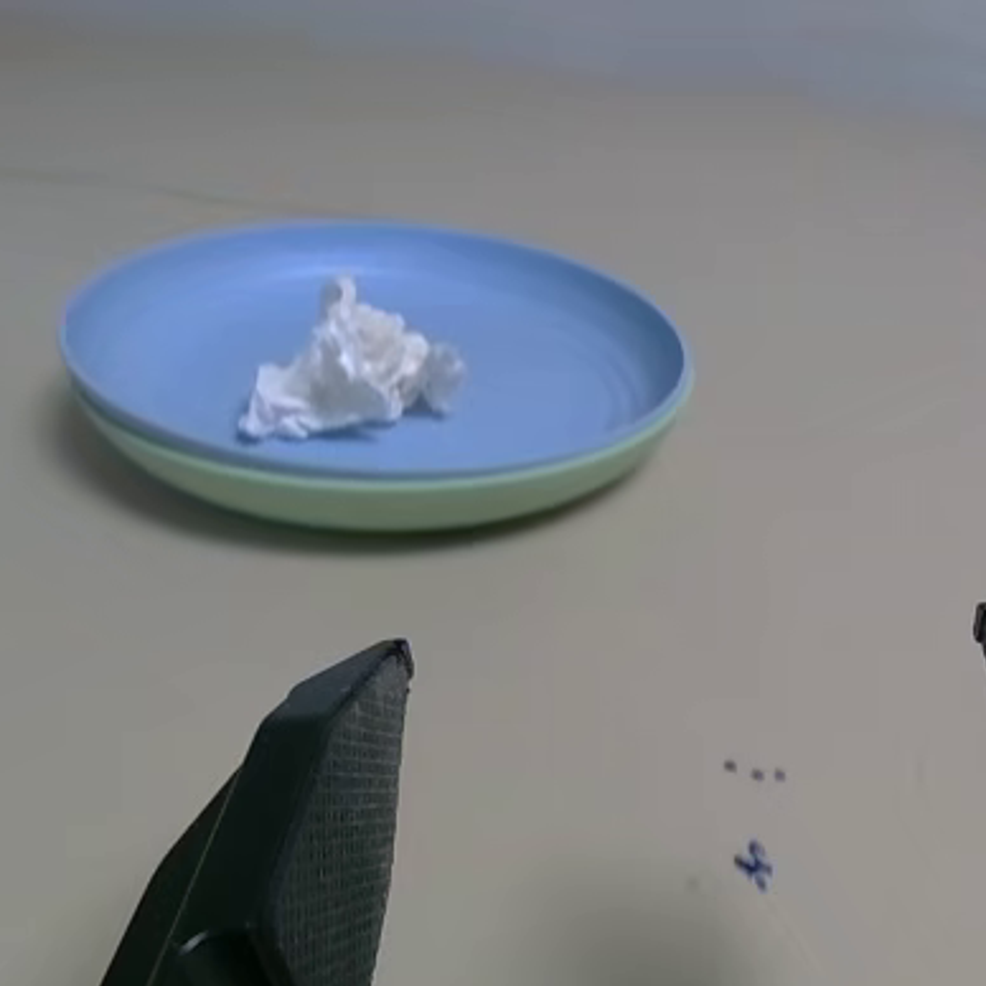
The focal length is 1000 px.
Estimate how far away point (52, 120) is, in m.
0.642
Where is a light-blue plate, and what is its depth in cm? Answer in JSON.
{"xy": [575, 362], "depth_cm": 37.9}
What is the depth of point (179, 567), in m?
0.272
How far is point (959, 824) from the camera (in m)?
0.229
